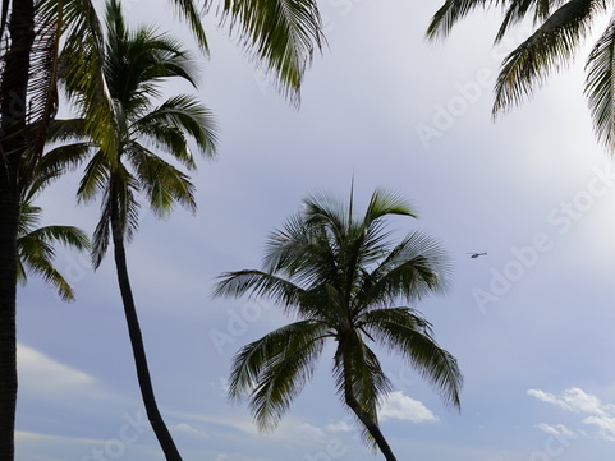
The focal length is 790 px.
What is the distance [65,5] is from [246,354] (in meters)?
11.0

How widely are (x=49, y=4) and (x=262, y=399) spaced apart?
1151cm

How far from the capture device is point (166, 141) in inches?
653

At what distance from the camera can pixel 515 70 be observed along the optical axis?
11.4m

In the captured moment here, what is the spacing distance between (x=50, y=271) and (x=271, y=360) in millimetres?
8375

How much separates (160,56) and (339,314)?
20.8 ft

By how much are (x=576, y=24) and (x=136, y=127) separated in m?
8.83

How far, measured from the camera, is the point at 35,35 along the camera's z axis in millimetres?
7279

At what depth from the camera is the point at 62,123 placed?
15.1m

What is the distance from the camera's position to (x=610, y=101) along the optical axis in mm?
11590

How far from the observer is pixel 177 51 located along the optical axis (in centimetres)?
1624

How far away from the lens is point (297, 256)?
1732 cm

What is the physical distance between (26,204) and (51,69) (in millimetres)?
13907

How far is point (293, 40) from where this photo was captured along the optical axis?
781 centimetres

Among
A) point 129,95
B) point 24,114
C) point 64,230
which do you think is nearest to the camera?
point 24,114

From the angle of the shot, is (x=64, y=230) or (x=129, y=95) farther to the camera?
(x=64, y=230)

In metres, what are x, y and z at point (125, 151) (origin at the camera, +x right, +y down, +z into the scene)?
(-3.41, -1.49, 15.74)

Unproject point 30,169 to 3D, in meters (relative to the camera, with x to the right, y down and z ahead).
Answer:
(-2.42, -0.53, 7.36)

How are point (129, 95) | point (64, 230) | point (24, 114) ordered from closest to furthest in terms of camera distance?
point (24, 114), point (129, 95), point (64, 230)

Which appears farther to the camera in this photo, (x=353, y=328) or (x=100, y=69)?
(x=353, y=328)

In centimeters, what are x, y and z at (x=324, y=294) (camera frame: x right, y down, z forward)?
(39, 138, 1693)

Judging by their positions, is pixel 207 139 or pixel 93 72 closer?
pixel 93 72

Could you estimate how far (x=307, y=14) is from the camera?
25.9 feet
